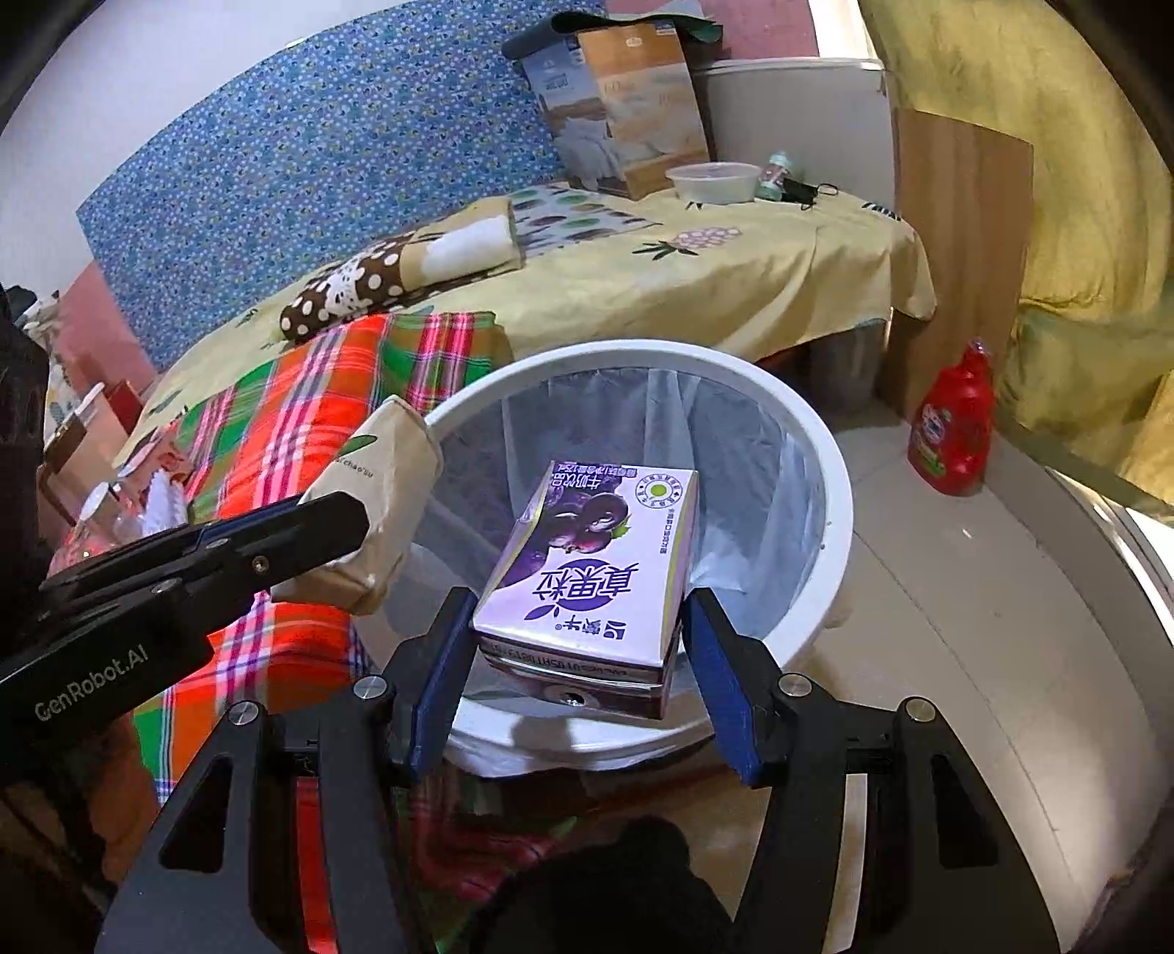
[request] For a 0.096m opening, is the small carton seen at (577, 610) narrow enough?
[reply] yep
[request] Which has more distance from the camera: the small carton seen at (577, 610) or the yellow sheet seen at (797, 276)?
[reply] The yellow sheet is further.
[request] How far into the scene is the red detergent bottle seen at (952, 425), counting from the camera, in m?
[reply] I'd say 0.609m.
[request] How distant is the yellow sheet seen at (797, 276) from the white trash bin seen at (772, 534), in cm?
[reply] Estimated: 54.2cm.
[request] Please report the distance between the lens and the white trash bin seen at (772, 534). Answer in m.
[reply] It's about 0.232m away.
